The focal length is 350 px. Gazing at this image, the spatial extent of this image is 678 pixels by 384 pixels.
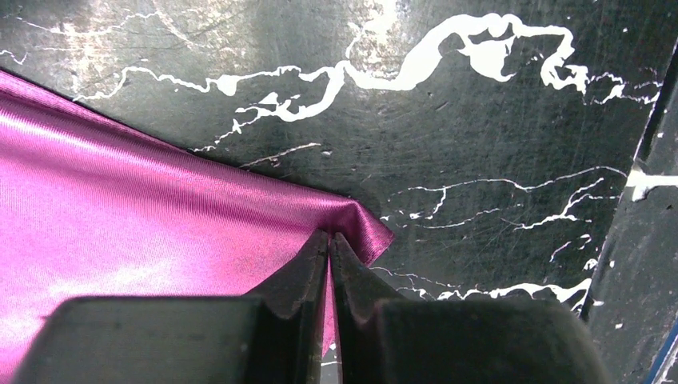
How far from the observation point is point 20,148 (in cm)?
11.7

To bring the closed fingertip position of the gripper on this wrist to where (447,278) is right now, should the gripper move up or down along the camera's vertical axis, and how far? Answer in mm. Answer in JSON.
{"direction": "down", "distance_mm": 23}

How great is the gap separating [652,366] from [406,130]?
0.247 metres

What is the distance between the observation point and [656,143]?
156mm

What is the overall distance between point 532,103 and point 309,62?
9.2 centimetres

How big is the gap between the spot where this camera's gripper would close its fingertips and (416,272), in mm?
50

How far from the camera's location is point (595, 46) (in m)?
0.133

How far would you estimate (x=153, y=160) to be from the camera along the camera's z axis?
125mm

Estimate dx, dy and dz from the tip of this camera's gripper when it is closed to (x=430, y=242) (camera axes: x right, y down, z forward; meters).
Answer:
(0.048, 0.004, 0.012)

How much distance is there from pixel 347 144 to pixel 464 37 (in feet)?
0.190

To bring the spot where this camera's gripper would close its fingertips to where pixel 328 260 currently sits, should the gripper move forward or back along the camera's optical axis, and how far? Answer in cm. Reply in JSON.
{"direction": "back", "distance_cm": 3.1}

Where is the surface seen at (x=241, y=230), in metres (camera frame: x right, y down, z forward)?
(-0.038, 0.015, 0.143)

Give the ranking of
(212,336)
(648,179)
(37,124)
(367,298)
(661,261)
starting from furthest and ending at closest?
(661,261) > (648,179) > (37,124) > (367,298) > (212,336)

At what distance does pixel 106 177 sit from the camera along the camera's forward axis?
0.413ft

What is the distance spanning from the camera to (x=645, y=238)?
180mm

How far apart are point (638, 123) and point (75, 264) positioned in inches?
9.74

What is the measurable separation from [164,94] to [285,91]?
4.2 cm

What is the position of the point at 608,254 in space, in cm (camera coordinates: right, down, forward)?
(14.5, 3.1, 18.0)

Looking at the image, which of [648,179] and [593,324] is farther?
[593,324]

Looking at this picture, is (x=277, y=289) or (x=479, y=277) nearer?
(x=277, y=289)

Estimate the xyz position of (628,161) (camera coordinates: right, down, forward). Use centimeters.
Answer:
(13.6, -1.6, 15.8)

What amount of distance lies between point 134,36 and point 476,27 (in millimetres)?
118

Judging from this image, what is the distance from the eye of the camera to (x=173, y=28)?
0.368ft

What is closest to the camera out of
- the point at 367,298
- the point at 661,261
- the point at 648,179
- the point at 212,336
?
the point at 212,336

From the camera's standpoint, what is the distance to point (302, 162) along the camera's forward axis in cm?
13.7

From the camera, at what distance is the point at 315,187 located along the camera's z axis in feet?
0.467
